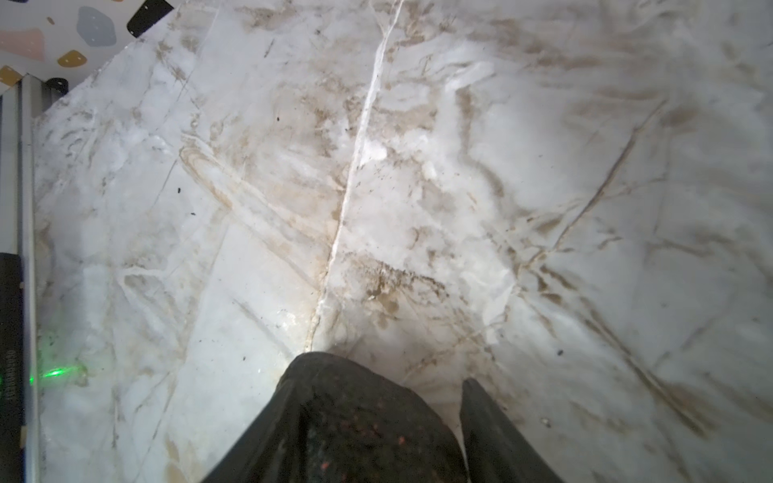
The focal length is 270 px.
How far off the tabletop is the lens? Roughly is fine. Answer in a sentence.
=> The camera is at 143 mm.
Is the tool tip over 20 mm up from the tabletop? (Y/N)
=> Y
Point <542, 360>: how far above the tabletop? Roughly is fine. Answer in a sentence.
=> Its height is 0 mm.
